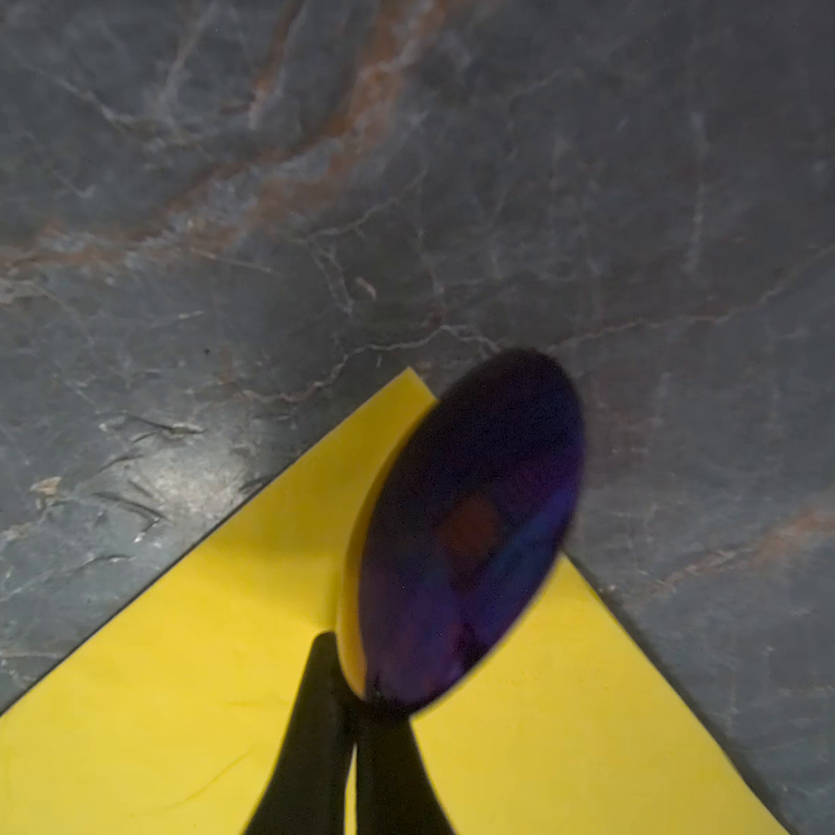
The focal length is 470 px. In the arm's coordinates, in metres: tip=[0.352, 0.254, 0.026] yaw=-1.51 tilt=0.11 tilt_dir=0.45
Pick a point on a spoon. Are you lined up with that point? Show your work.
Spoon: at (388, 662)
Going straight down, the gripper lands at: (348, 619)
Gap right in the image ≈ 0.008 m
Gap up in the image ≈ 0.013 m, ignoring height (the point only appears below the landing spot because of the viewpoint)
Image right, in the arm's axes = (cos(yaw), sin(yaw)) = (cos(-1.51), sin(-1.51)) = (0.061, -0.998)
Image up, in the arm's axes = (-sin(yaw), cos(yaw)) = (0.998, 0.061)
Move = gap right × image right + gap up × image up = 0.008 × (0.061, -0.998) + 0.013 × (0.998, 0.061) = (0.013, -0.007) m
Goal = tip + move = (0.352, 0.254) + (0.013, -0.007) = (0.365, 0.247) m
Distance to move = √(0.013² + (-0.007)²) = 0.015 m
Lined up (within 0.02 m)? 0.015 < 0.02, so yes
